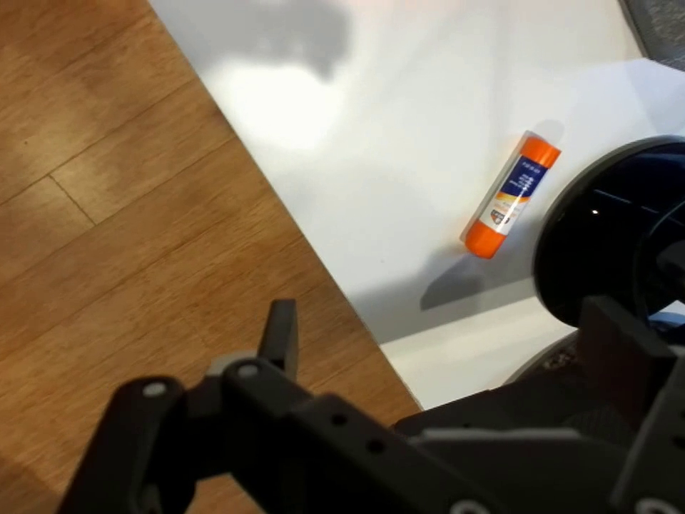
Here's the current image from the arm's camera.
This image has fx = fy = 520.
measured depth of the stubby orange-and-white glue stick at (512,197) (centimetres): 42.5
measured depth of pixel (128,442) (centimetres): 9.2
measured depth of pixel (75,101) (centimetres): 102.7
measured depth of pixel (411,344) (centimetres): 50.5
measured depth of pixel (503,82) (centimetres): 40.3
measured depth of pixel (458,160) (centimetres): 42.6
